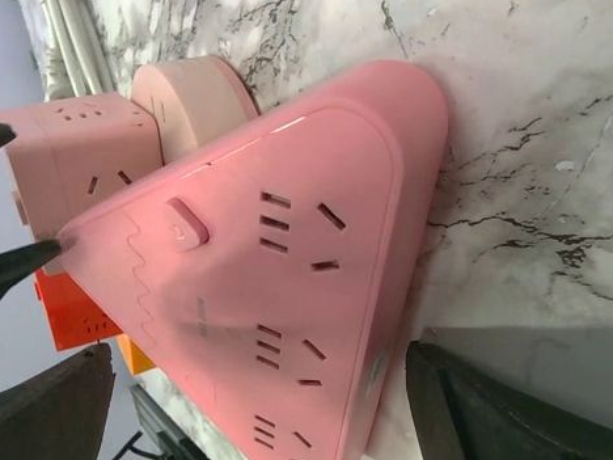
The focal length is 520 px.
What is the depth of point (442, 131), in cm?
11.2
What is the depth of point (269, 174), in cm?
11.4
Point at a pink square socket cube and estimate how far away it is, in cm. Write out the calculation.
Location: (80, 148)
Opposite edges: (13, 177), (157, 137)
Size in pixels = sqrt((157 - 13)**2 + (177 - 137)**2) = 149 px
True size ~ 5.8 cm
Distance = focal length * true size / size in pixels = 520 * 5.8 / 149 = 20.2 cm
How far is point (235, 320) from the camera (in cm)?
15.0
